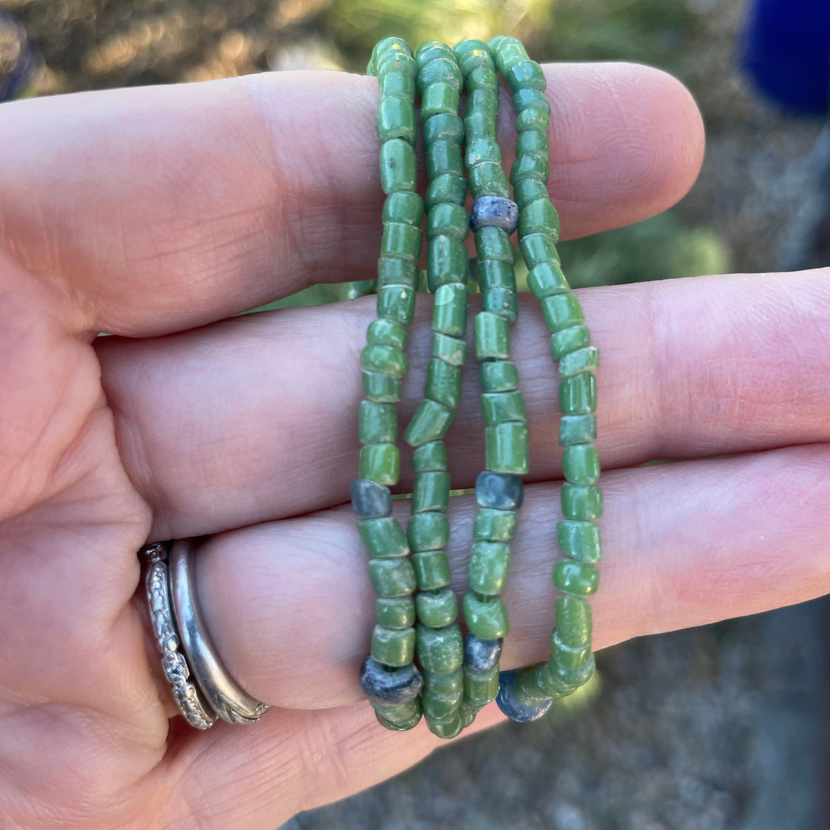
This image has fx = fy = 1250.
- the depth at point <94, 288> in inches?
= 4.6
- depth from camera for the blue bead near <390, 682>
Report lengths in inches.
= 4.6
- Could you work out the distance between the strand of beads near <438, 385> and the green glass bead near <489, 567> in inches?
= 0.7
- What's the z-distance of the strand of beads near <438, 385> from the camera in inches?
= 4.7
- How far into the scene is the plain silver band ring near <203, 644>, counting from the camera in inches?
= 4.8
